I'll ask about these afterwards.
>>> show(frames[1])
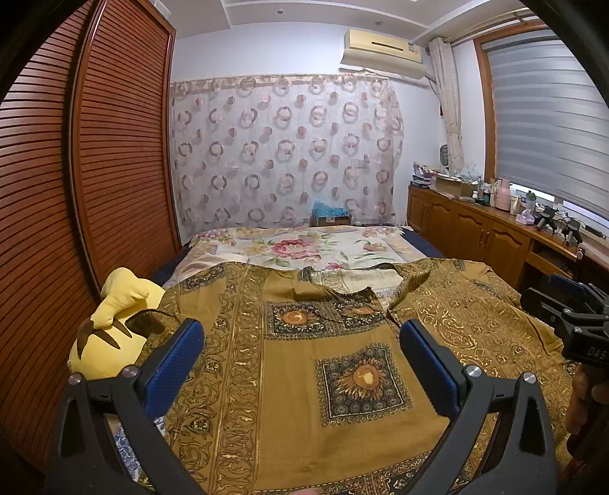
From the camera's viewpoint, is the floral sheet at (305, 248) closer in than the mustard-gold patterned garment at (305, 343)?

no

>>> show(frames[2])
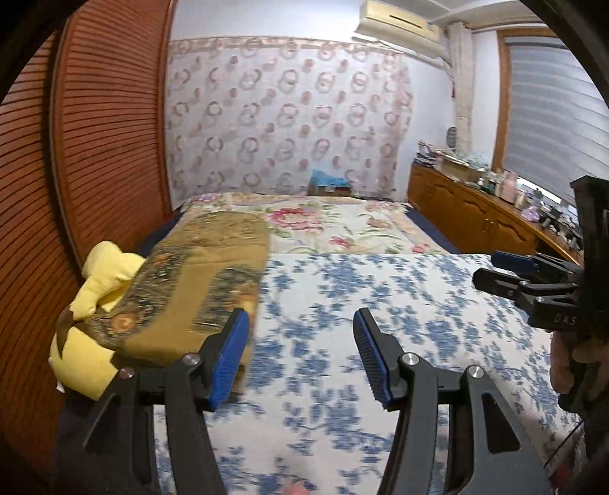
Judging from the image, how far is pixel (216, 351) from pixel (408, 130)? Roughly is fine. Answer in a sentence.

The Euclidean distance from pixel (216, 351) to pixel (408, 130) measures 2453 mm.

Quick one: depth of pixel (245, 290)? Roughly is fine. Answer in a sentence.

Pixel (245, 290) is at a depth of 237 mm.

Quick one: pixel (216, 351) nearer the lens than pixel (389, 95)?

yes

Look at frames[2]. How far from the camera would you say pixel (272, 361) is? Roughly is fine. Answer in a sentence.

The estimated depth of pixel (272, 361) from the camera is 224 mm.

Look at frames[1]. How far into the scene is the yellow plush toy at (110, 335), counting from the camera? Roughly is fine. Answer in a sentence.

Along the camera's viewing axis, the yellow plush toy at (110, 335) is 367 mm out.

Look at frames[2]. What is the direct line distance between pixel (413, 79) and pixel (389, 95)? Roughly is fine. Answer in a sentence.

Pixel (413, 79) and pixel (389, 95) are 366 mm apart.

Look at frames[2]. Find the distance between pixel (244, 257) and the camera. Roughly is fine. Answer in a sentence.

The camera's distance to pixel (244, 257) comes out to 291 mm.

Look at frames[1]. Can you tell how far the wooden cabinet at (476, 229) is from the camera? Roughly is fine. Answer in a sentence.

The wooden cabinet at (476, 229) has a depth from the camera of 1330 mm.

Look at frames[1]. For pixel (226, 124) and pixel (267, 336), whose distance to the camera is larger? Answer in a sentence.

Between pixel (226, 124) and pixel (267, 336), the one lying at greater depth is pixel (226, 124).

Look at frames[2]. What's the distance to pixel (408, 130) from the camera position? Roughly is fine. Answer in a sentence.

The distance between the lens and pixel (408, 130) is 1906 mm.

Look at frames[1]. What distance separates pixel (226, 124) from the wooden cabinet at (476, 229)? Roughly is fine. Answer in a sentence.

The Euclidean distance from pixel (226, 124) to the wooden cabinet at (476, 229) measures 2215 mm.

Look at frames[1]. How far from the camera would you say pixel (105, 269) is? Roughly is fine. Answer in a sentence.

Pixel (105, 269) has a depth from the camera of 591 mm.

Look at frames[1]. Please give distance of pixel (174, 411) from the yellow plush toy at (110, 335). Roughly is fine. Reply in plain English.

Straight-line distance, pixel (174, 411) to the yellow plush toy at (110, 335): 358 mm.

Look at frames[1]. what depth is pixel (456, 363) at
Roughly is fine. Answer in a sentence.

Pixel (456, 363) is at a depth of 65 mm.

